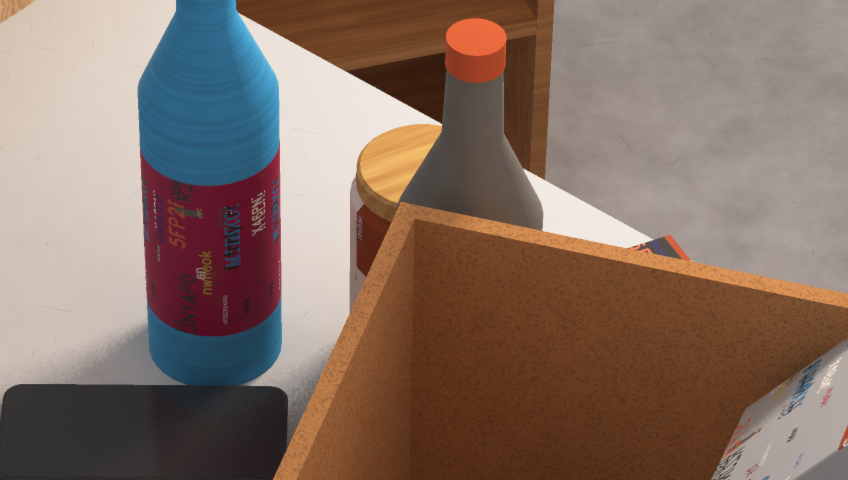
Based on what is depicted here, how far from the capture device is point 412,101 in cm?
341.6

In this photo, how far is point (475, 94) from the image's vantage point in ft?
5.82

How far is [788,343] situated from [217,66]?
13.40 inches

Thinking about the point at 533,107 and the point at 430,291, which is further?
the point at 533,107

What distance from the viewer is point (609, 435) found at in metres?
1.84

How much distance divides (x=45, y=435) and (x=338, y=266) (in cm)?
22.1

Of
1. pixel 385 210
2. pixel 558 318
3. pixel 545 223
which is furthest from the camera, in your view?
pixel 545 223

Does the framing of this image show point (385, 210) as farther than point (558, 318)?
Yes

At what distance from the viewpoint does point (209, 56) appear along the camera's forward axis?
187.5 centimetres

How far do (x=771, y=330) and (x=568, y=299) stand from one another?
10.4 cm

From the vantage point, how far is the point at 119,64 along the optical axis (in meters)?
2.23

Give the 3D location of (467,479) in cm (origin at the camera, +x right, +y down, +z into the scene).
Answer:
(2.3, 12.7, 189.6)

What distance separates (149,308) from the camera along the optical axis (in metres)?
2.00

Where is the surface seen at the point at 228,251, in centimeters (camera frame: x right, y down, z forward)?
(-10.6, 0.6, 194.5)

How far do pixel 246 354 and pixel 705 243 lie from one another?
134.2 centimetres

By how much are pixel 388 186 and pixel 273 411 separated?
15.2cm

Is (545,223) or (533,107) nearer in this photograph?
(545,223)

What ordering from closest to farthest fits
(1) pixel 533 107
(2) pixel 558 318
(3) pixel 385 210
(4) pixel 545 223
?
(2) pixel 558 318 < (3) pixel 385 210 < (4) pixel 545 223 < (1) pixel 533 107

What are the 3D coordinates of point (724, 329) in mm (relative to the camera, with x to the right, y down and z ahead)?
(149, 44, 1775)

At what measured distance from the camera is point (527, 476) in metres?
1.88

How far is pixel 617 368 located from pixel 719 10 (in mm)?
1780

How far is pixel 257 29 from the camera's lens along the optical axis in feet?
7.41

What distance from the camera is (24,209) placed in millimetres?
2123
